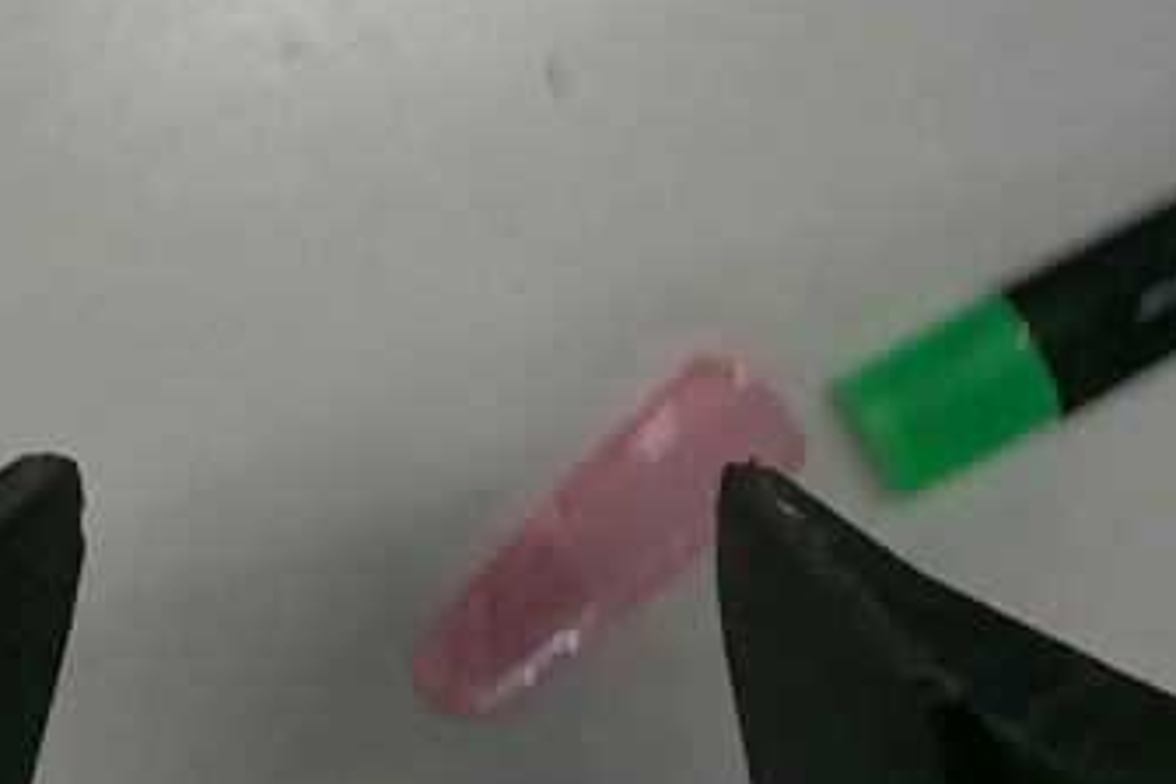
Check whether the width of the stubby pink plastic highlighter is under 0.4 inches.
[A] Yes
[B] No
B
Can u tell how long the stubby pink plastic highlighter is
[A] 3.4 inches
[B] 7.1 inches
A
Estimate the camera's range to the black cap.
[A] 27.0 inches
[B] 5.5 inches
[C] 9.4 inches
[D] 15.9 inches
C
What distance separates the stubby pink plastic highlighter from the camera?
[A] 9.9 inches
[B] 14.2 inches
A
